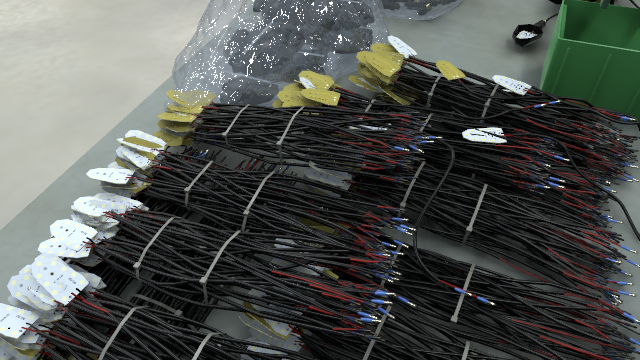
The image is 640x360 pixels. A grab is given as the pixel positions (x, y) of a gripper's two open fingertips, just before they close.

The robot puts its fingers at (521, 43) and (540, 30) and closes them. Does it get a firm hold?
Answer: No

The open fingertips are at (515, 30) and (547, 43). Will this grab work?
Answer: Yes

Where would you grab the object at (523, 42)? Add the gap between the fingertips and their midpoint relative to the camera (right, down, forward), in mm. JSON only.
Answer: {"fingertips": [[509, 33], [546, 41]], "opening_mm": 73, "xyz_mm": [416, -285, 1002]}

